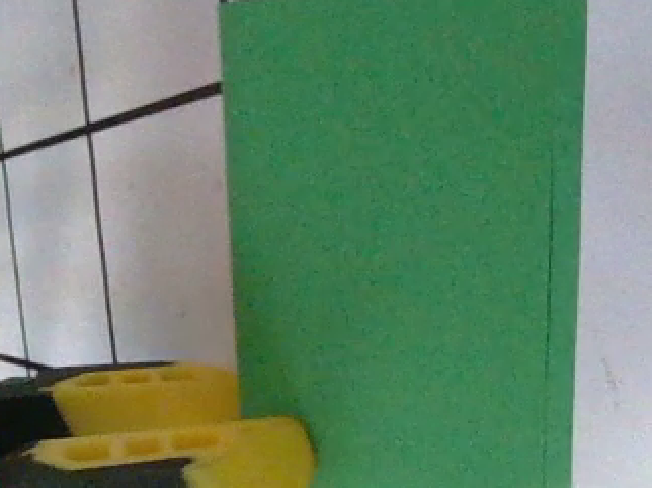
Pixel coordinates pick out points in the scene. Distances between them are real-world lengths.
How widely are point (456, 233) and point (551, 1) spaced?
4.9 centimetres

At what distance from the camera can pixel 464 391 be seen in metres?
0.171

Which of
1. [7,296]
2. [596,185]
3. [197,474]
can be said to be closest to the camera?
[596,185]

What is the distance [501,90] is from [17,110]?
27.3 centimetres

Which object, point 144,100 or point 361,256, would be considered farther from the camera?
point 144,100

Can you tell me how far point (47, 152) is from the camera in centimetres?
34.2

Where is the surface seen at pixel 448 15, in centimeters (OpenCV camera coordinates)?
(2.5, -4.7, 16.3)

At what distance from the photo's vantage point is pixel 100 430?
0.222 metres

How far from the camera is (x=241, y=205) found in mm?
206

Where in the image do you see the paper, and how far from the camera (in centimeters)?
(403, 213), 17.5 centimeters

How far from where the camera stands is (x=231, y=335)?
24.5 centimetres

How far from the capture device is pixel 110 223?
302mm

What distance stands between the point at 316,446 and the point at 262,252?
0.169ft

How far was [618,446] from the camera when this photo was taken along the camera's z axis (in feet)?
0.477

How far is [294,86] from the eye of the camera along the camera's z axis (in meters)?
0.190

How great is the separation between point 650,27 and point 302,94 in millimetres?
83

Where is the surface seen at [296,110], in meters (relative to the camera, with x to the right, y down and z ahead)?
(-0.007, -0.032, 0.191)

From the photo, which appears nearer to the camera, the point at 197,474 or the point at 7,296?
the point at 197,474
